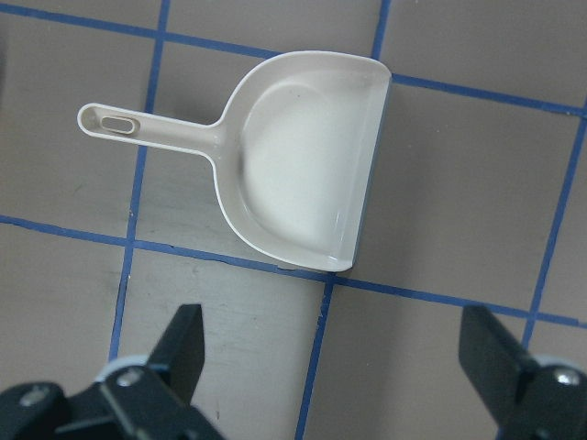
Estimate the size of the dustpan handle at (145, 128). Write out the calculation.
Physical size: about 14.9 cm
Opposite edges: (78, 115), (222, 143)
Size in pixels = sqrt((222 - 78)^2 + (143 - 115)^2) = 147 px
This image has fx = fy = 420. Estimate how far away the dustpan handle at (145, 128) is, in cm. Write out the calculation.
Depth = focal length * physical size / size in pixels = 420 * 14.9 / 147 = 42.6 cm
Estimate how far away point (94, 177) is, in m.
0.49
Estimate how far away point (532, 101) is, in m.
0.49
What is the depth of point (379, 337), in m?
0.52
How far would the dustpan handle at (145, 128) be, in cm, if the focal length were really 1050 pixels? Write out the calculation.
Depth = focal length * physical size / size in pixels = 1050 * 14.9 / 147 = 106.4 cm
